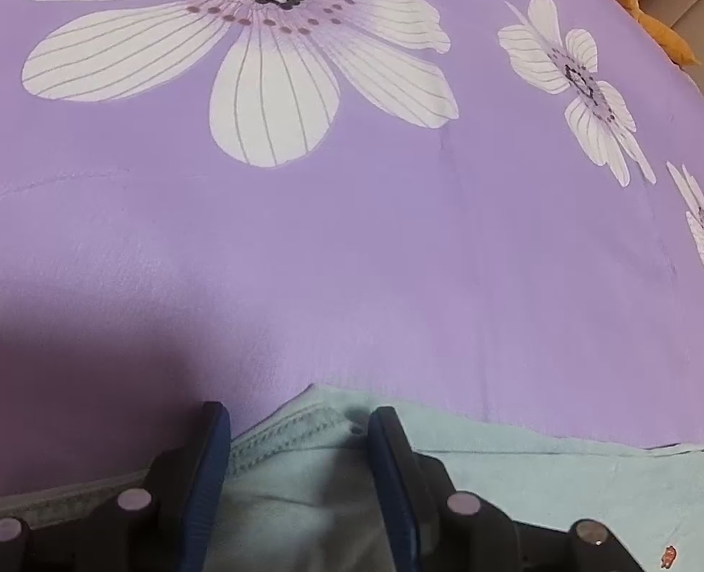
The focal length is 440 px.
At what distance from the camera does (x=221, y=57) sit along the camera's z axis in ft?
0.52

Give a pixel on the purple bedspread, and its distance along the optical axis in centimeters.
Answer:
(228, 242), 12.8 centimeters

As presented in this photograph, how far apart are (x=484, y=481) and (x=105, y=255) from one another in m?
0.14

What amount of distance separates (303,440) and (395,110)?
5.93 inches

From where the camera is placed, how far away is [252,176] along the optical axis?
0.14 metres

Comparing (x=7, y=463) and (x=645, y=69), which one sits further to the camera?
(x=645, y=69)

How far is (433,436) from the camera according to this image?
130 mm

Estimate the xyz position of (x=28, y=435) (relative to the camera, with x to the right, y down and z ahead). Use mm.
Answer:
(-78, 36, 81)

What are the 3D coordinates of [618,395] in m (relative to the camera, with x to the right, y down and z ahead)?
(0.142, 0.055, 0.197)

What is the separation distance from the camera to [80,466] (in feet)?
0.28

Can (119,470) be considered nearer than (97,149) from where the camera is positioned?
Yes

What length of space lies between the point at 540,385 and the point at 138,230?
0.16m

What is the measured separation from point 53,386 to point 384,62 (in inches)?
8.09

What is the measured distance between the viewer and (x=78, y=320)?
0.322 ft

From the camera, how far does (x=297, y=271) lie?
0.443ft

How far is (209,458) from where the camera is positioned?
3.43 inches

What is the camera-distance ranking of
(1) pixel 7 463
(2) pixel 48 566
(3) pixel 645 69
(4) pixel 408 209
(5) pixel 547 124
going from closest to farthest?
(2) pixel 48 566, (1) pixel 7 463, (4) pixel 408 209, (5) pixel 547 124, (3) pixel 645 69

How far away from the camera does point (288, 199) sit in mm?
145
